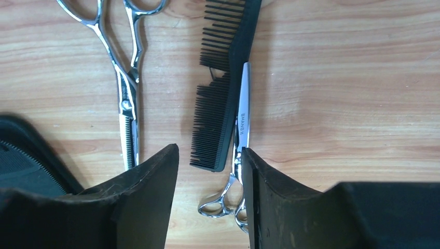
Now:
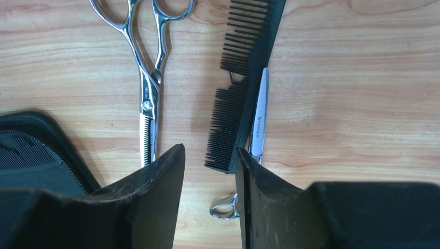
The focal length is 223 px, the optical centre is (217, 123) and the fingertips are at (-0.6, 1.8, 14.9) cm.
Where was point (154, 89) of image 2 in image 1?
[132, 88]
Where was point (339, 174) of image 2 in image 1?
[326, 168]
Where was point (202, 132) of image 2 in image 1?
[186, 131]
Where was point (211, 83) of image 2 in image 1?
[191, 80]
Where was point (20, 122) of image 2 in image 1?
out of view
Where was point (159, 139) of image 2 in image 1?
[141, 139]
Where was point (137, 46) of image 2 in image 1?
[110, 44]
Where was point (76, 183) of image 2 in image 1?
[57, 187]
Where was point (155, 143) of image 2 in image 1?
[137, 144]
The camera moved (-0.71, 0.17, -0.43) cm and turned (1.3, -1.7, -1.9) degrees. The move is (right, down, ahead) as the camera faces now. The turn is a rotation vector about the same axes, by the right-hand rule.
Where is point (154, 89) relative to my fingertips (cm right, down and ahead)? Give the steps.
Match in image 1: (132, 88)
Lens distortion: small
Without the rotation = (132, 88) rotated by (-1.3, 1.7, 1.9) degrees = (141, 91)
Shift in x = 141 - 154 = -13 px
Pixels from centre = 141 - 217 = -76 px
Depth = (focal length * move right - pixels from centre * move ahead) / shift = (223 * (-0.71) - (-76) * (-0.43)) / (-13) = (-158.33 - 32.68) / (-13) = -191.01 / (-13) = 14.7 cm
Right of the camera = (x - centre x) * depth / focal length = (154 - 217) * 14.7 / 223 = -4.2 cm
Down from the camera = (y - centre y) * depth / focal length = (89 - 123) * 14.7 / 223 = -2.2 cm
From the fingertips = (right, down, depth) - fingertips = (-4.2, -2.2, 14.7) - (-0.6, 1.8, 14.9) = (-3.6, -4.0, -0.2) cm
Between the fingers? no
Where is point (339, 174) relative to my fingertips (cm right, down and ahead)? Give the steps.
Match in image 1: (326, 168)
Lens distortion: small
Without the rotation = (326, 168) rotated by (-1.3, 1.7, 1.9) degrees = (333, 178)
Shift in x = 333 - 339 = -6 px, too small to triangulate
Depth ≈ 17.2 cm
Right of the camera = (x - centre x) * depth / focal length = (339 - 217) * 17.2 / 223 = 9.4 cm
Down from the camera = (y - centre y) * depth / focal length = (174 - 123) * 17.2 / 223 = 3.9 cm
From the fingertips = (right, down, depth) - fingertips = (9.4, 3.9, 17.2) - (-0.6, 1.8, 14.9) = (10.0, 2.1, 2.3) cm
Between the fingers? no
